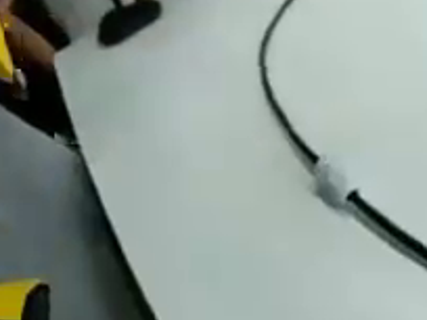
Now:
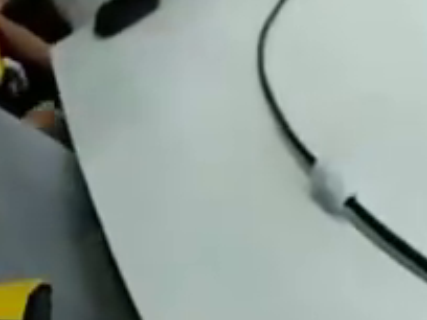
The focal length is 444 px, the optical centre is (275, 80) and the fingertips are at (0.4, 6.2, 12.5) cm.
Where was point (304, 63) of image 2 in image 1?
[306, 69]
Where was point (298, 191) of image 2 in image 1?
[302, 188]
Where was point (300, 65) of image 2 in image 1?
[302, 71]
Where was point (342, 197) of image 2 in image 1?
[344, 192]
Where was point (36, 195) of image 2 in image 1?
[46, 197]
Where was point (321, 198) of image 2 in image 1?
[324, 193]
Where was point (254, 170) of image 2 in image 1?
[257, 170]
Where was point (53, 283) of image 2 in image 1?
[51, 283]
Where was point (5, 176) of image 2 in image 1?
[14, 179]
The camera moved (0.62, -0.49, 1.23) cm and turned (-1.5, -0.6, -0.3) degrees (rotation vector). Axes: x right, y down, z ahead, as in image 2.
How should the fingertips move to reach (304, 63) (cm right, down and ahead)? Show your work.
Same point in image 1: (306, 69)
Lens distortion: small
With the camera's turn undone = (306, 69) rotated by (1.5, 0.6, 0.3) degrees = (311, 58)
Shift in x = 311 − 304 = 7 px, too small to triangulate
Estimated depth ≈ 38.0 cm
Right of the camera = (x − centre x) × depth / focal length = (304 − 275) × 38.0 / 444 = 2.5 cm
Down from the camera = (y − centre y) × depth / focal length = (63 − 80) × 38.0 / 444 = -1.5 cm
From the fingertips = (right, down, depth) − fingertips = (2.5, -1.5, 38.0) − (0.4, 6.2, 12.5) = (2.1, -7.7, 25.5) cm
Between the fingers? no
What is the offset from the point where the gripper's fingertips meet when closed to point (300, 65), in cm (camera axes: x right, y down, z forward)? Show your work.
Same point in image 1: (302, 71)
Lens distortion: small
With the camera's turn undone = (302, 71) rotated by (1.5, 0.6, 0.3) degrees = (307, 60)
Shift in x = 307 − 300 = 7 px, too small to triangulate
Estimated depth ≈ 37.9 cm
Right of the camera = (x − centre x) × depth / focal length = (300 − 275) × 37.9 / 444 = 2.1 cm
Down from the camera = (y − centre y) × depth / focal length = (65 − 80) × 37.9 / 444 = -1.3 cm
From the fingertips = (right, down, depth) − fingertips = (2.1, -1.3, 37.9) − (0.4, 6.2, 12.5) = (1.7, -7.5, 25.4) cm
Between the fingers? no
